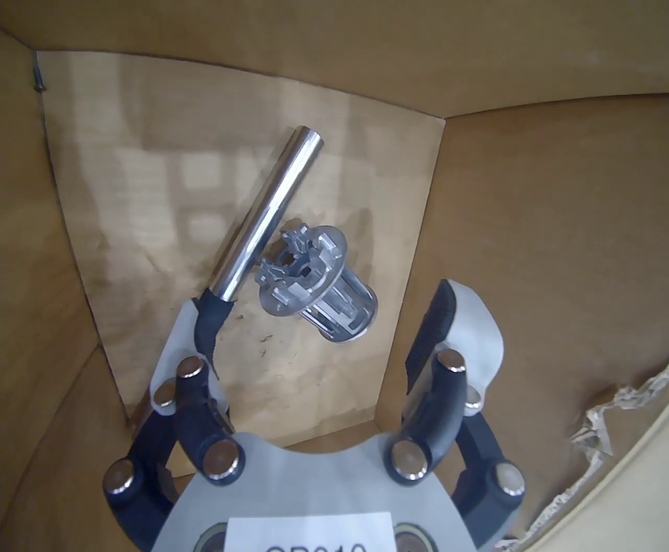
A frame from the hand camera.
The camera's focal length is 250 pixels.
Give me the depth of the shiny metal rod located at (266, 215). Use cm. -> 13.8 cm.
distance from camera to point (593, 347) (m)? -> 0.110 m.
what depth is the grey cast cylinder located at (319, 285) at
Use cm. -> 13.1 cm.
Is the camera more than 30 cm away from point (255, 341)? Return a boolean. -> False
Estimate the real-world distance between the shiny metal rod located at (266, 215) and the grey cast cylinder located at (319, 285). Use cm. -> 4.9 cm.
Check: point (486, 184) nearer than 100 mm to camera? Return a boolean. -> False
